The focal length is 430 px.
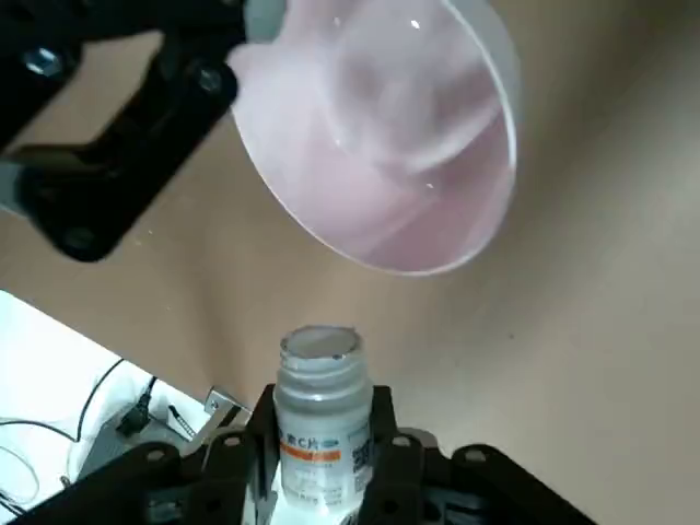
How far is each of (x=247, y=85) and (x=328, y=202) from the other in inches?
2.44

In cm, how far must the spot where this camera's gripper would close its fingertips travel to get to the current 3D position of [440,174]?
11.3

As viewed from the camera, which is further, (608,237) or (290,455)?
(608,237)

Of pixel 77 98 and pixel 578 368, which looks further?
pixel 77 98

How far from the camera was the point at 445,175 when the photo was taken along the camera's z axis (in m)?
0.19

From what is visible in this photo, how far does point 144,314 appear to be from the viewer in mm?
542

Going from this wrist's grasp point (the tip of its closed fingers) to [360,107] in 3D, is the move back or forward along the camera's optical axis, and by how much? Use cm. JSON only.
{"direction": "forward", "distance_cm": 4.6}

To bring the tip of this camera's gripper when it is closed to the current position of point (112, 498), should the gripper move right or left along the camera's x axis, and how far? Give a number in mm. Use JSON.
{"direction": "left", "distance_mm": 42}

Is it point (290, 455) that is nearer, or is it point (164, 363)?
point (290, 455)

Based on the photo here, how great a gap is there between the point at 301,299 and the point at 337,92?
1.020 ft

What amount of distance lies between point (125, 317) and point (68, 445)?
278 millimetres

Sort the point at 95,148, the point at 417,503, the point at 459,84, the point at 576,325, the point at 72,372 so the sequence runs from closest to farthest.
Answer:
the point at 417,503 → the point at 95,148 → the point at 459,84 → the point at 576,325 → the point at 72,372

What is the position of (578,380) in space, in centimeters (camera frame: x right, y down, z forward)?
(23.6, 11.7, 44.0)

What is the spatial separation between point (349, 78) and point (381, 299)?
0.29 m

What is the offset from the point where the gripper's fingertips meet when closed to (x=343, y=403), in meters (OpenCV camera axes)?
(0.006, -0.012, -0.035)

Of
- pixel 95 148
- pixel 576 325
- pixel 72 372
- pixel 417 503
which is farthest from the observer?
pixel 72 372

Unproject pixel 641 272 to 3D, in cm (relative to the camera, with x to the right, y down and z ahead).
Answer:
(27.0, 0.4, 39.2)

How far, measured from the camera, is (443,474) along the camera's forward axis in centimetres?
10.3

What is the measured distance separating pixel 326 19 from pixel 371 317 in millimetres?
332

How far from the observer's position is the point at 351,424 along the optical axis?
0.12 m

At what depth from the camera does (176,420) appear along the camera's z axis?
577 mm

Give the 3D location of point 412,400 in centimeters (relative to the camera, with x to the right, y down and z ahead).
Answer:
(7.1, 15.4, 49.4)

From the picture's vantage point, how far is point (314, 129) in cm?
20.3

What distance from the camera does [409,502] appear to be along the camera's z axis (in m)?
0.08

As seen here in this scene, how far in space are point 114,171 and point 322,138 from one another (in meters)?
0.12

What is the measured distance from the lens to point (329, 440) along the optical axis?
0.398 feet

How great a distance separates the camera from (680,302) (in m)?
0.39
